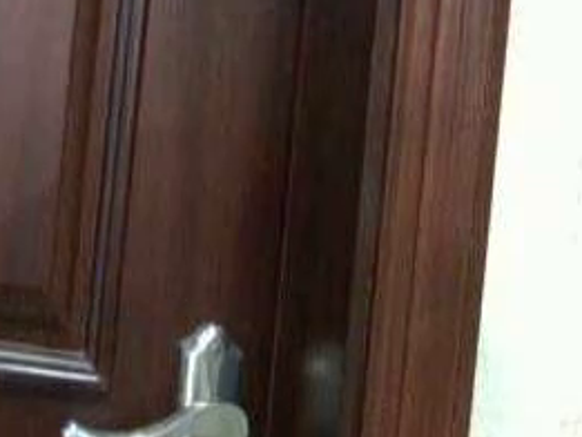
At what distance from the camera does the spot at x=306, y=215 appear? 0.502 m.
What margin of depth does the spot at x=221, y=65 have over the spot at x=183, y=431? 0.077 m.
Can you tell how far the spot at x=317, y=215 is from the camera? 0.493 m.
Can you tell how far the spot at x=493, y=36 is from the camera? 0.469 m.
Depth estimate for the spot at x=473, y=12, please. 0.467 m.
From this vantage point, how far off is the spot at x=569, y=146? 0.516 m.
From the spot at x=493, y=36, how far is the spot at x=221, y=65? 0.172 m.
